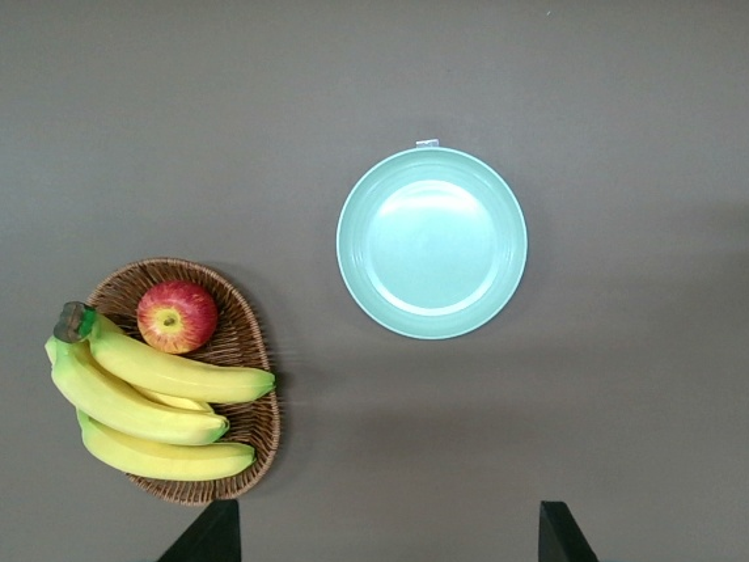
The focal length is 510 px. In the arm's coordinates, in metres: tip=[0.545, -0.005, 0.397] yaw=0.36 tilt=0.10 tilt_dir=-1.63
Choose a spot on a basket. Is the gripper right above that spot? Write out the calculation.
Basket: at (249, 354)
Where the gripper would land: (427, 314)
Gap right in the picture ≈ -0.193 m
Gap up in the picture ≈ -0.039 m
Picture right, in the arm's axes = (cos(yaw), sin(yaw)) = (cos(0.36), sin(0.36)) = (0.936, 0.352)
Picture up, in the arm's axes = (-sin(yaw), cos(yaw)) = (-0.352, 0.936)
Move = gap right * picture right + gap up * picture up = -0.193 * (0.936, 0.352) + (-0.039) * (-0.352, 0.936) = (-0.167, -0.104) m
New position = tip + move = (0.545, -0.005) + (-0.167, -0.104) = (0.378, -0.109) m
Distance to move = sqrt((-0.167)^2 + (-0.104)^2) = 0.197 m
Lined up (within 0.02 m)? 0.197 >= 0.02, so no
